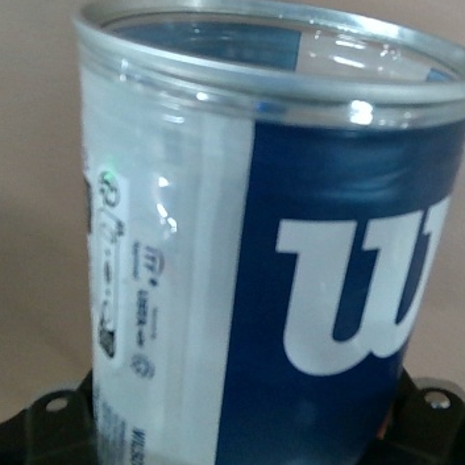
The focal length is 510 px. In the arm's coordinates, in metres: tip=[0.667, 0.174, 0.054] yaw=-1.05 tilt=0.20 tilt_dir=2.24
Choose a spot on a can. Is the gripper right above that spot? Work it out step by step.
Can: at (283, 273)
Going straight down, the gripper lands at: (282, 282)
Offset right in the picture: about 0.023 m
Offset up in the picture: about 0.049 m
Picture right, in the arm's axes = (cos(yaw), sin(yaw)) = (cos(-1.05), sin(-1.05)) = (0.498, -0.867)
Picture up, in the arm's axes = (-sin(yaw), cos(yaw)) = (0.867, 0.498)
Move = offset right * picture right + offset up * picture up = 0.023 * (0.498, -0.867) + 0.049 * (0.867, 0.498) = (0.054, 0.004) m
Target = tip + move = (0.667, 0.174) + (0.054, 0.004) = (0.721, 0.178) m
Length of the move = sqrt(0.054^2 + 0.004^2) = 0.054 m
Lined up (within 0.02 m)? 0.054 >= 0.02, so no
